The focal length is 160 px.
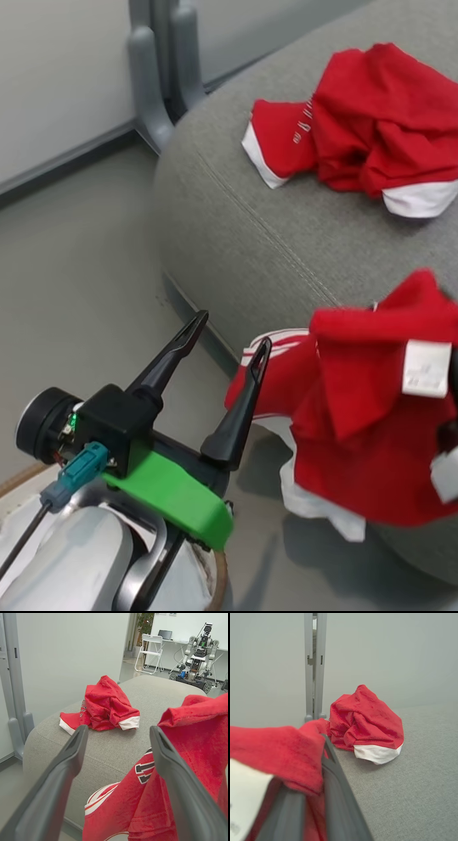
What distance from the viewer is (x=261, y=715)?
0.657 meters

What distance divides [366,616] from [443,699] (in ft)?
2.277

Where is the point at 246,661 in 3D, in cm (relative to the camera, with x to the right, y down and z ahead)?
(-35.4, -24.4, 53.5)

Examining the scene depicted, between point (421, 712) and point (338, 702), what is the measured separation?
0.312m

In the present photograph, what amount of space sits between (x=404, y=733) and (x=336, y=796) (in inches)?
15.53

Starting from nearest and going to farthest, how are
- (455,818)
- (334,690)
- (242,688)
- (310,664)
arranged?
1. (455,818)
2. (242,688)
3. (310,664)
4. (334,690)

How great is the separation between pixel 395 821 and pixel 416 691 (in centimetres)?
84.5

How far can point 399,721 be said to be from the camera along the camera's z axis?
367 mm

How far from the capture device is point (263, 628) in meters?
0.512

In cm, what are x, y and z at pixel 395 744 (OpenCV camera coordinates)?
(9.1, 3.1, 32.4)

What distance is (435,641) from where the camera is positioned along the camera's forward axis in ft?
2.772

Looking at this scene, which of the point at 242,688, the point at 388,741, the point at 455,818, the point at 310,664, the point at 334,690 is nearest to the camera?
the point at 455,818

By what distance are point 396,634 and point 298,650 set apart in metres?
0.431

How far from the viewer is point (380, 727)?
13.01 inches

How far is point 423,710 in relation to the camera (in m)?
0.559

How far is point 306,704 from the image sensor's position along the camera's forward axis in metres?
0.727

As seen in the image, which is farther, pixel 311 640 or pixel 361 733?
pixel 311 640

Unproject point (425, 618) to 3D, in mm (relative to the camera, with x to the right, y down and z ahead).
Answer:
(347, -468, 764)

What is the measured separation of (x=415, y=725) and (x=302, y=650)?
0.474 metres

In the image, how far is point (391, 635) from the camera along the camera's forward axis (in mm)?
740

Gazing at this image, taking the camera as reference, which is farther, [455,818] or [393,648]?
[393,648]

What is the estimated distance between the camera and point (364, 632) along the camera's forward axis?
0.682 m

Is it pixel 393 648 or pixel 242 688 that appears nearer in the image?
pixel 242 688
